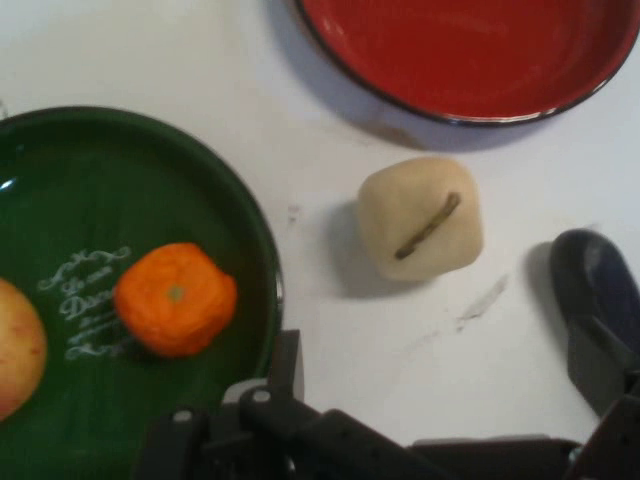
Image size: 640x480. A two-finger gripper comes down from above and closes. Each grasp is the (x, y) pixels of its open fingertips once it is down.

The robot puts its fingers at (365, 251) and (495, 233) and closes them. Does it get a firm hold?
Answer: Yes

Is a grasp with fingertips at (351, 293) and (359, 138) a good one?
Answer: No

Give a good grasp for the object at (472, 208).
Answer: [[347, 237], [499, 201]]

